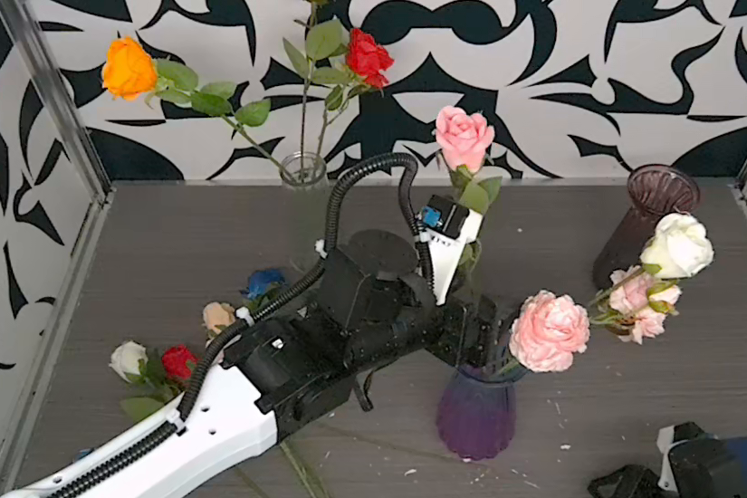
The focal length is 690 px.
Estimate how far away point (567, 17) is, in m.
1.045
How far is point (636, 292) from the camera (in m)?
0.664
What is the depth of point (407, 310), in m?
0.604
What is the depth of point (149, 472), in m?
0.450
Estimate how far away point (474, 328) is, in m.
0.616
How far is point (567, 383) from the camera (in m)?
0.996
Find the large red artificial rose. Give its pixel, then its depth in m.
(368, 61), 0.931 m
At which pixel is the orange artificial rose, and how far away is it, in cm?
(130, 68), 77.3 cm
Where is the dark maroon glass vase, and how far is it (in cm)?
(657, 192), 98.7 cm
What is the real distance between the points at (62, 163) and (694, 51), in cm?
107.5
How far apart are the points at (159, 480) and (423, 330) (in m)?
0.251
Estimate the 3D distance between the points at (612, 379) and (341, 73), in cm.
58.2
